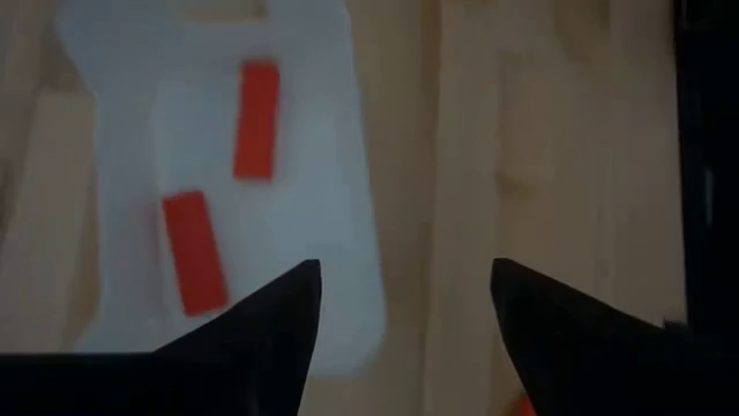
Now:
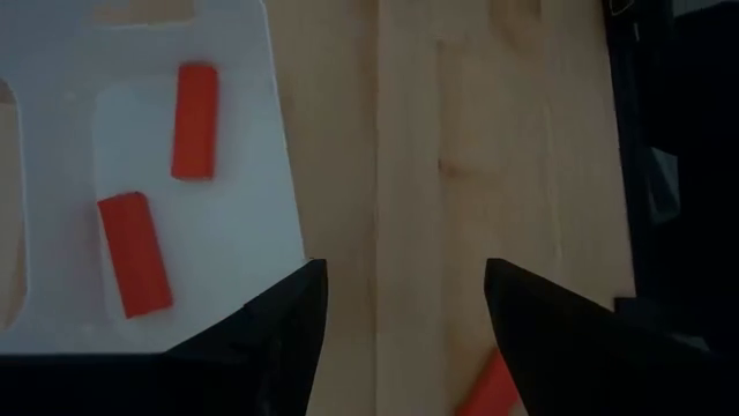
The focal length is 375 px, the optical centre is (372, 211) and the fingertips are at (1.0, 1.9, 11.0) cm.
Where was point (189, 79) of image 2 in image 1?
[254, 78]
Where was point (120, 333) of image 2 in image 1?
[178, 328]
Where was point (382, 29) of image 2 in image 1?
[446, 30]
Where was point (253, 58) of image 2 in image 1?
[330, 59]
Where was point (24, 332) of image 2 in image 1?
[102, 327]
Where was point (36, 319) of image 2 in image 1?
[111, 315]
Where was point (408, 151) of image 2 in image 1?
[466, 160]
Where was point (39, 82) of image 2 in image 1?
[116, 79]
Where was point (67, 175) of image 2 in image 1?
[136, 172]
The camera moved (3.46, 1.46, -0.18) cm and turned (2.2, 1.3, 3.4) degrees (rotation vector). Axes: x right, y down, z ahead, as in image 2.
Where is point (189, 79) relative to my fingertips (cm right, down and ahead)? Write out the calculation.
Same point in image 1: (254, 78)
Lens distortion: small
With the camera's turn undone = (254, 78) rotated by (-2.2, -1.3, -3.4) degrees = (239, 100)
Parallax in x = 239 − 189 = 50 px
Pixels from centre = 239 − 372 = -133 px
Depth = (focal length × move right − pixels from centre × move ahead) / parallax = (375 × 3.46 − (-133) × (-0.18)) / 50 = (1297.5 − 23.94) / 50 = 1273.56 / 50 = 25.5 cm
Right of the camera = (x − centre x) × depth / focal length = (189 − 372) × 25.5 / 375 = -12.4 cm
Down from the camera = (y − centre y) × depth / focal length = (79 − 211) × 25.5 / 375 = -9.0 cm
Offset = (right, down, depth) − fingertips = (-12.4, -9.0, 25.5) − (1.0, 1.9, 11.0) = (-13.4, -10.9, 14.5) cm
Would closing now pinch that exact spot? no
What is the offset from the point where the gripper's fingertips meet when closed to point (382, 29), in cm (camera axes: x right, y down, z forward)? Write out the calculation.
Same point in image 1: (446, 30)
Lens distortion: small
With the camera's turn undone = (446, 30) rotated by (-2.2, -1.3, -3.4) degrees = (426, 44)
Parallax in x = 426 − 382 = 44 px
Pixels from centre = 426 − 372 = 54 px
Depth = (focal length × move right − pixels from centre × move ahead) / parallax = (375 × 3.46 − 54 × (-0.18)) / 44 = (1297.5 − (-9.72)) / 44 = 1307.22 / 44 = 29.7 cm
Right of the camera = (x − centre x) × depth / focal length = (382 − 372) × 29.7 / 375 = 0.8 cm
Down from the camera = (y − centre y) × depth / focal length = (29 − 211) × 29.7 / 375 = -14.4 cm
Offset = (right, down, depth) − fingertips = (0.8, -14.4, 29.7) − (1.0, 1.9, 11.0) = (-0.2, -16.3, 18.7) cm
Would closing now pinch that exact spot? no
